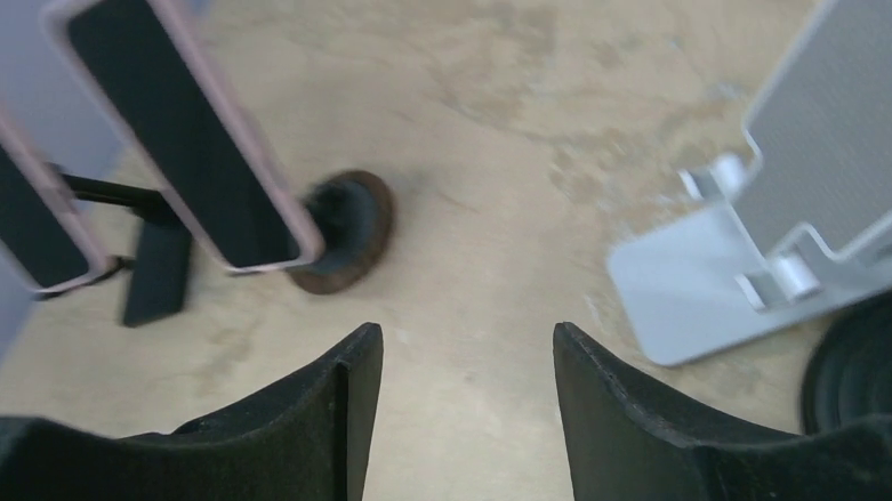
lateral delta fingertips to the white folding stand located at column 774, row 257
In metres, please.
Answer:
Right 0.12 metres
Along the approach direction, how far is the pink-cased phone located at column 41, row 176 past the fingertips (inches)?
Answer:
6 inches
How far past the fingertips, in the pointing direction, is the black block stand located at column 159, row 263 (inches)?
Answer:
7 inches
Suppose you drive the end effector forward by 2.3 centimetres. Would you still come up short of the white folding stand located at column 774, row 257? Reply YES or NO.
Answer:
YES
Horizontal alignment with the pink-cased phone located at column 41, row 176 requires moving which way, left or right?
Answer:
Left
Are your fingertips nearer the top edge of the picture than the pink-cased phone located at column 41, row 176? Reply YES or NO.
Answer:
NO
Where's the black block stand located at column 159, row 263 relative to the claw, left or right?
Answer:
Left
